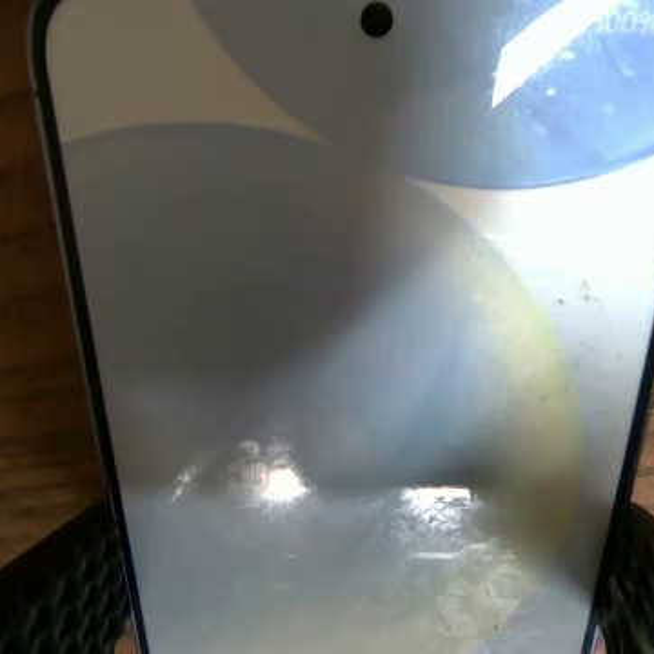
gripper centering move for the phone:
Right: 0.4 cm, up: 3.7 cm.
